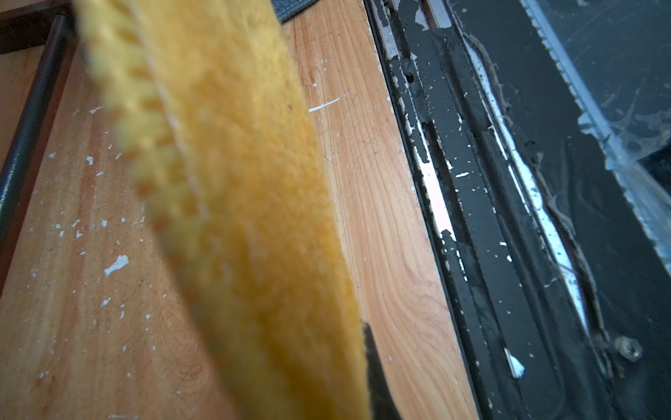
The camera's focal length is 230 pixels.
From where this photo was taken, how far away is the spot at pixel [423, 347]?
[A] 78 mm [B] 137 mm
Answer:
B
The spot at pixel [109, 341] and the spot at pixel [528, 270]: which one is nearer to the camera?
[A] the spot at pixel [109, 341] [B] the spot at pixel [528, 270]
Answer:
B
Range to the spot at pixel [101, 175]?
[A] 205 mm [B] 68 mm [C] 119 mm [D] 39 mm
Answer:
A
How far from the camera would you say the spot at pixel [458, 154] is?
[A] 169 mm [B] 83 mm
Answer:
A
